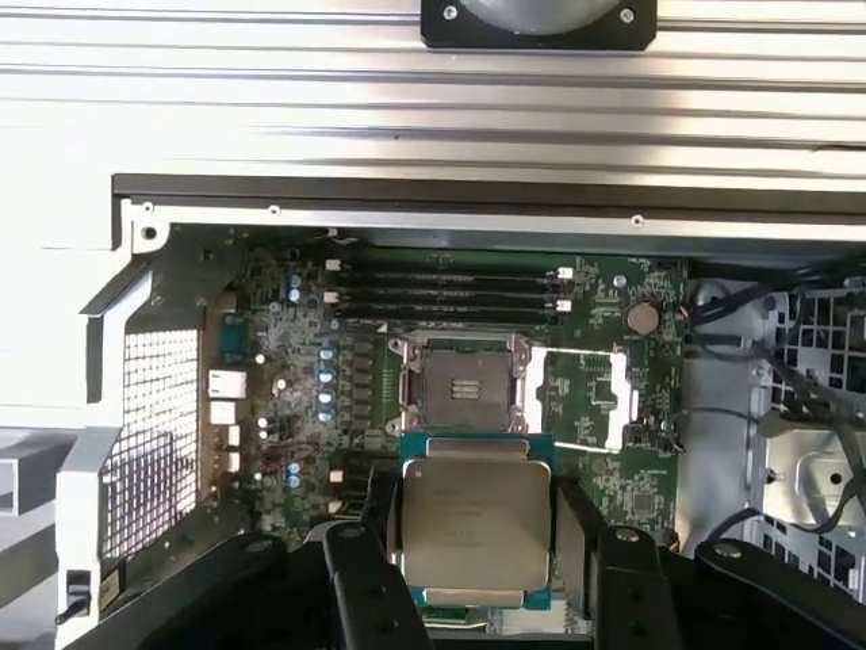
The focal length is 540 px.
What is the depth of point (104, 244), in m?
0.21
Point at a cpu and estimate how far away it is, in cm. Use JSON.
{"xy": [476, 522], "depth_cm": 15.5}
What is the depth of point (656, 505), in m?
0.36
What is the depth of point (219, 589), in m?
0.09
